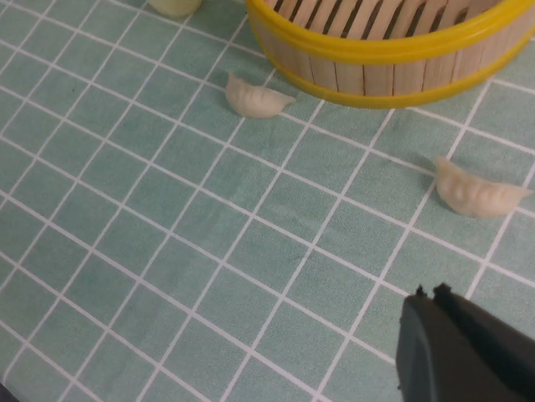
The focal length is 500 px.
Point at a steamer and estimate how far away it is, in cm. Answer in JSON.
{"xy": [395, 67], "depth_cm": 31.9}
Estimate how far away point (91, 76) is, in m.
0.454
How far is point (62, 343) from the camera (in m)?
0.370
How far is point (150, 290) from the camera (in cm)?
36.6
